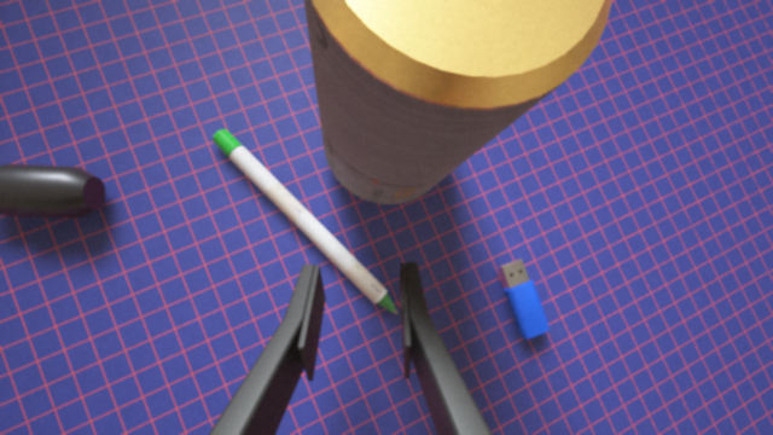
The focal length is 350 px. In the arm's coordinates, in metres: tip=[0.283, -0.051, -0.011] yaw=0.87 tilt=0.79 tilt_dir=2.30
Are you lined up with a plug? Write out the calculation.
Plug: at (48, 191)
Spot straight below the gripper: (357, 277)
Offset right in the image ≈ -0.125 m
Offset up in the image ≈ 0.038 m
Image right, in the arm's axes = (cos(yaw), sin(yaw)) = (cos(0.87), sin(0.87)) = (0.645, 0.764)
Image up, in the arm's axes = (-sin(yaw), cos(yaw)) = (-0.764, 0.645)
Move = offset right · image right + offset up · image up = -0.125 · (0.645, 0.764) + 0.038 · (-0.764, 0.645) = (-0.110, -0.071) m
New position = tip + move = (0.283, -0.051) + (-0.110, -0.071) = (0.173, -0.122) m
Distance to move = √((-0.110)² + (-0.071)²) = 0.131 m
Lined up (within 0.02 m)? 0.131 ≥ 0.02, so no
